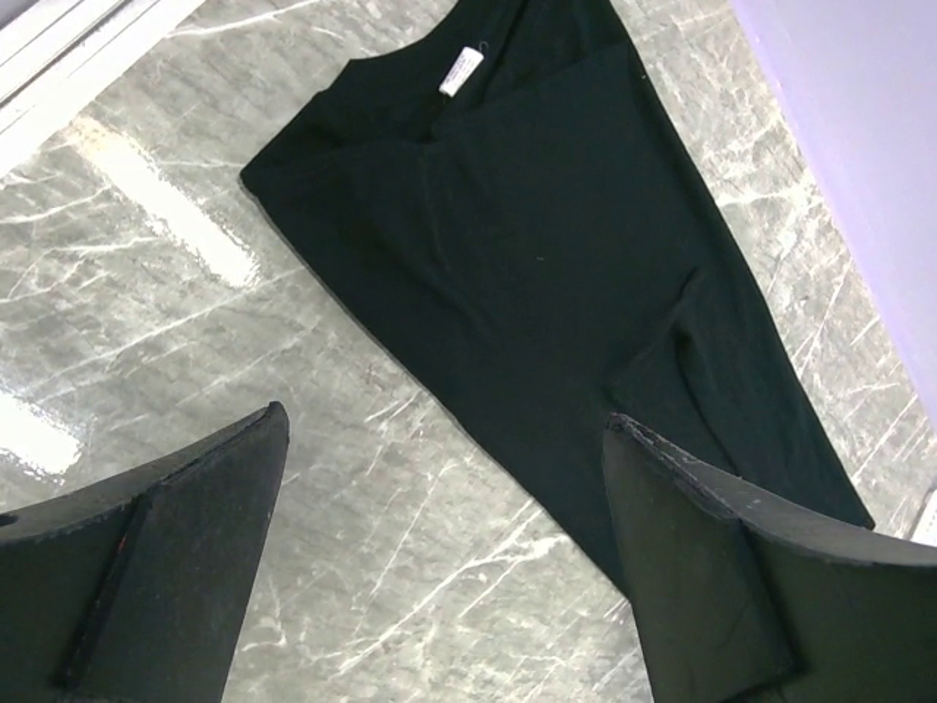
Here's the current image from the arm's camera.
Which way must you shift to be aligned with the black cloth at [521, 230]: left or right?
right

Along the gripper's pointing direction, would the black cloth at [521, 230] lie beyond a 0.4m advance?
no

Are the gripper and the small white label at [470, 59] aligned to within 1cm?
no

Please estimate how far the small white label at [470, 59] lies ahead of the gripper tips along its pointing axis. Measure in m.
0.289

